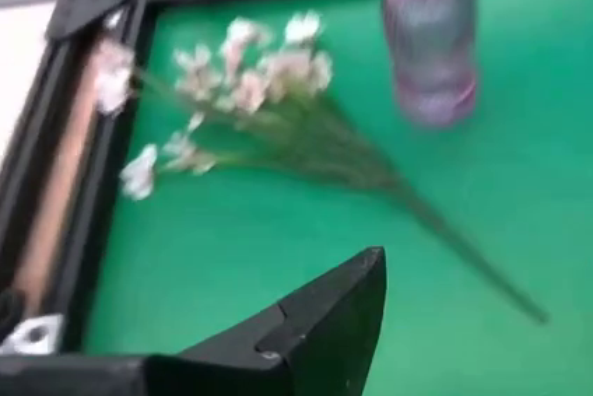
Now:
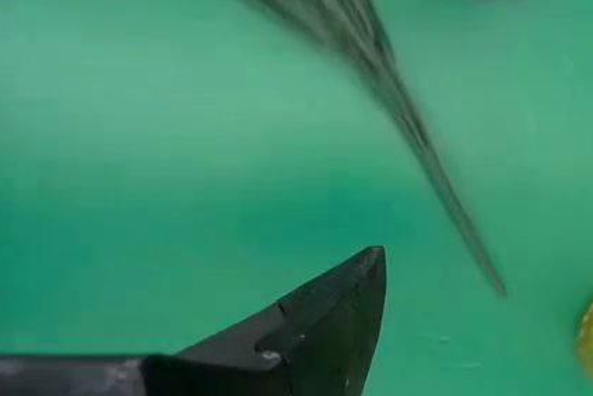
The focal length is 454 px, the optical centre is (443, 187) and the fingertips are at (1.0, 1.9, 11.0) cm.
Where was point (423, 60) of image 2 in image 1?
[426, 173]
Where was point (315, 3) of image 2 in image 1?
[344, 160]
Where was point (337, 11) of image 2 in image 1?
[360, 161]
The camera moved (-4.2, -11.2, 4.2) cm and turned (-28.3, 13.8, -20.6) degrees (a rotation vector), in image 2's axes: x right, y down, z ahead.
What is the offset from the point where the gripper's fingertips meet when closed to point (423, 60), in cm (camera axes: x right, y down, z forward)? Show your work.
Same point in image 1: (426, 173)
Lens distortion: small
With the camera's turn undone = (426, 173) rotated by (28.3, -13.8, 20.6) degrees = (355, -107)
Parallax in y = -107 - 60 = -167 px
Pixels from centre = -107 - 187 = -294 px
Depth = (focal length × move down - pixels from centre × move ahead) / parallax = (454 × (-11.2) - (-294) × 4.2) / (-167) = (-5084.8 - (-1234.8)) / (-167) = -3850 / (-167) = 23.1 cm
Right of the camera = (x - centre x) × depth / focal length = (423 - 443) × 23.1 / 454 = -1.0 cm
Down from the camera = (y - centre y) × depth / focal length = (60 - 187) × 23.1 / 454 = -6.5 cm
From the fingertips = (right, down, depth) - fingertips = (-1.0, -6.5, 23.1) - (1.0, 1.9, 11.0) = (-2.0, -8.4, 12.1) cm
Would closing now pinch that exact spot? no
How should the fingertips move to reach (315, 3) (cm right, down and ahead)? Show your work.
Same point in image 1: (344, 160)
Lens distortion: small
With the camera's turn undone = (344, 160) rotated by (28.3, -13.8, 20.6) degrees = (256, -176)
Parallax in y = -176 - 3 = -179 px
Pixels from centre = -176 - 187 = -363 px
Depth = (focal length × move down - pixels from centre × move ahead) / parallax = (454 × (-11.2) - (-363) × 4.2) / (-179) = (-5084.8 - (-1524.6)) / (-179) = -3560.2 / (-179) = 19.9 cm
Right of the camera = (x - centre x) × depth / focal length = (315 - 443) × 19.9 / 454 = -5.6 cm
Down from the camera = (y - centre y) × depth / focal length = (3 - 187) × 19.9 / 454 = -8.1 cm
From the fingertips = (right, down, depth) - fingertips = (-5.6, -8.1, 19.9) - (1.0, 1.9, 11.0) = (-6.6, -10.0, 8.9) cm
Would closing now pinch that exact spot? no
